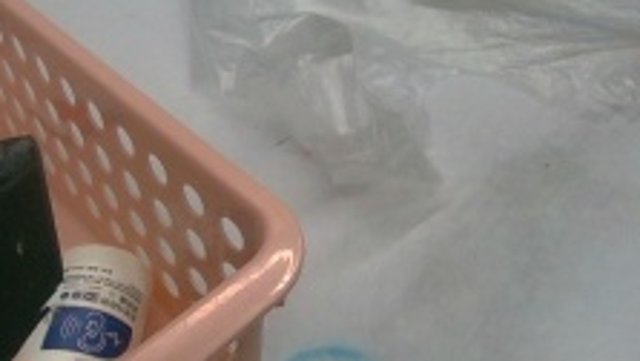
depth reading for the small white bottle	166 millimetres
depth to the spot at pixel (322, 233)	240 millimetres
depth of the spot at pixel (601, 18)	367 millimetres
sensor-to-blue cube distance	No blue cube visible
